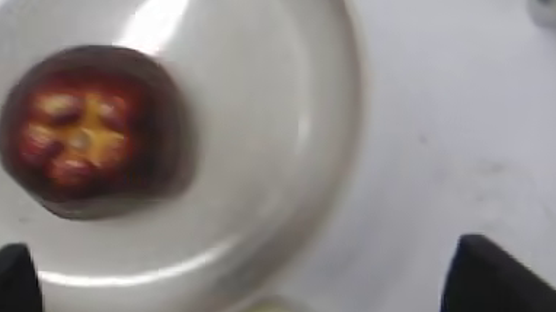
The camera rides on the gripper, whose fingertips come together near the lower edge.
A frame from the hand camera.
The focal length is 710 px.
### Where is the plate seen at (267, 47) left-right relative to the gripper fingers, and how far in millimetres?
Right: 11mm.

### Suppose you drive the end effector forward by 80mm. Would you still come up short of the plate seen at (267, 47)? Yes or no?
Yes.

